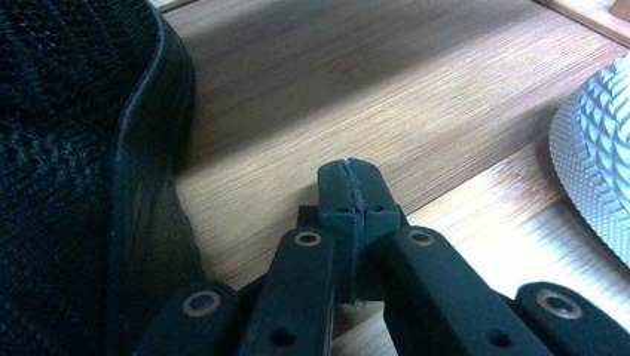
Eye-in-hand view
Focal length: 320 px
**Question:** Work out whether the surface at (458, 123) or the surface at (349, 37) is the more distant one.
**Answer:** the surface at (349, 37)

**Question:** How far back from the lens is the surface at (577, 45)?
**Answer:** 14.5 cm

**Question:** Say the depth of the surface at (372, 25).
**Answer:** 17.0 cm

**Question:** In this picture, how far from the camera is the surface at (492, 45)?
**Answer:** 15.1 cm

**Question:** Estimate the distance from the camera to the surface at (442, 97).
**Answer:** 13.8 cm

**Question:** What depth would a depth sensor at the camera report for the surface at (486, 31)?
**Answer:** 15.7 cm

